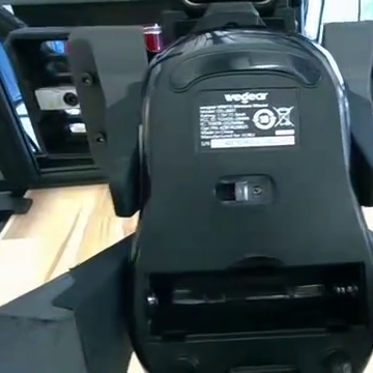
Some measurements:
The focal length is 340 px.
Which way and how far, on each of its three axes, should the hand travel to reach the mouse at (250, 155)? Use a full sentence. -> To bring the fingertips to the mouse at (250, 155), the gripper must move 0.5 centimeters left, 3.4 centimeters up and 1.7 centimeters back.
